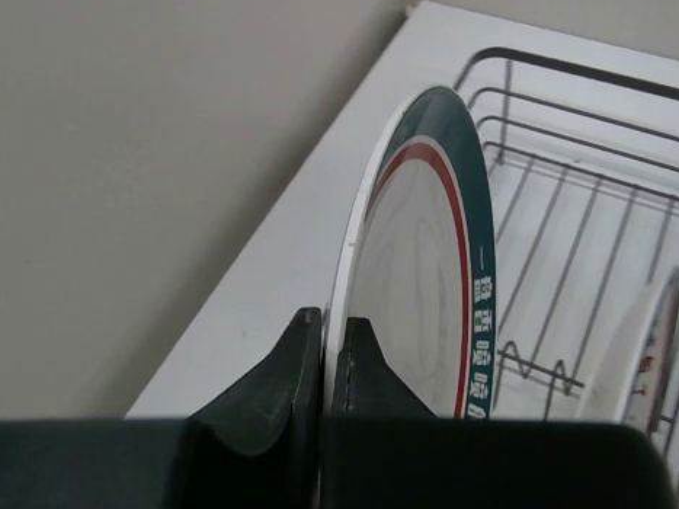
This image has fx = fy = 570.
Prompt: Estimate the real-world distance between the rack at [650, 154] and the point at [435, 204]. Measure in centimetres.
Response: 39.8 cm

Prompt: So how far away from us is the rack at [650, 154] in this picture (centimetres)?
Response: 51.7 cm

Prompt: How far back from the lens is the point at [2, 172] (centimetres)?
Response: 31.9 cm

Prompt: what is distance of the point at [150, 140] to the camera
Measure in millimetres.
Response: 408 mm

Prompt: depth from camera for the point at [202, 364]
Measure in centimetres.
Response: 47.3 cm

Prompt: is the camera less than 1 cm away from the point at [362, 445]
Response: no

